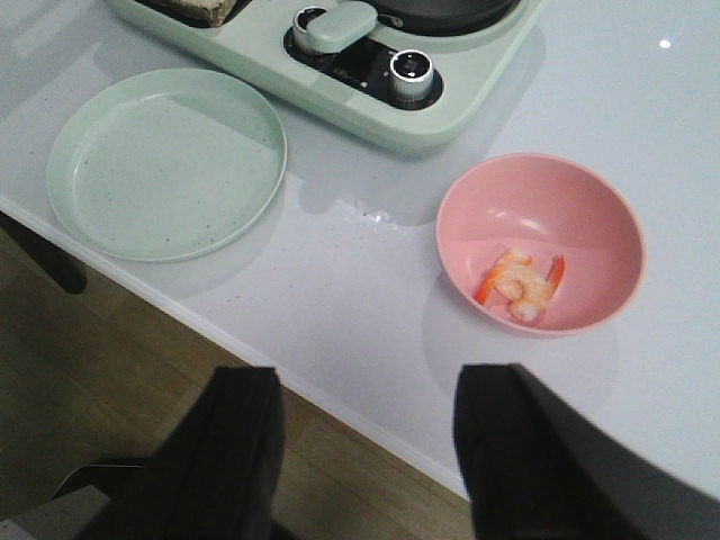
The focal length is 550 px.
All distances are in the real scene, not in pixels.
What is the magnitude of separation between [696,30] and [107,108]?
1.802 feet

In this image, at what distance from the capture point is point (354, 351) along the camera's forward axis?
38.8 cm

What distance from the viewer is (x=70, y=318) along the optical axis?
3.963ft

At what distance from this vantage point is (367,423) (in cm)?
36.7

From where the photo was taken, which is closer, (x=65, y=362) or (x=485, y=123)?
(x=485, y=123)

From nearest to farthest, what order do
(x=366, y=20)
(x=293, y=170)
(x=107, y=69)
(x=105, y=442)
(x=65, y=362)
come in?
(x=366, y=20) → (x=293, y=170) → (x=107, y=69) → (x=105, y=442) → (x=65, y=362)

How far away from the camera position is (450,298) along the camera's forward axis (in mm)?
409

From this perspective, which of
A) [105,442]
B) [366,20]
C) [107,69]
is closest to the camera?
[366,20]

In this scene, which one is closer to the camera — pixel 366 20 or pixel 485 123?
pixel 366 20

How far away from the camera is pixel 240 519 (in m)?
0.072

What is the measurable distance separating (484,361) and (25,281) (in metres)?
1.194

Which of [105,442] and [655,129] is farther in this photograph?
[105,442]

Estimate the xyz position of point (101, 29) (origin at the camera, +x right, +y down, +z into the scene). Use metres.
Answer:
(-0.243, -0.216, 0.532)

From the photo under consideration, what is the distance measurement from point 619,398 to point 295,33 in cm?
35.0

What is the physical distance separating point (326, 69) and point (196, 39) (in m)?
0.116

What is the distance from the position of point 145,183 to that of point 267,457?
39.3cm

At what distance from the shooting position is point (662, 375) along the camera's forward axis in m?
0.381

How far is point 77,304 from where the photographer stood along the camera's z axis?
1.223 m

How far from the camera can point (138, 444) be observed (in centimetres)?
108.8

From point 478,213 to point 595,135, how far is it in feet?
0.504

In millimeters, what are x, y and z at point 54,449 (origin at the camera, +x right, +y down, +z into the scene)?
(-586, 373, 1083)

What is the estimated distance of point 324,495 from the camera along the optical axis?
41.27 inches

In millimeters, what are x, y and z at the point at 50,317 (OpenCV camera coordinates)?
(-664, 132, 1209)
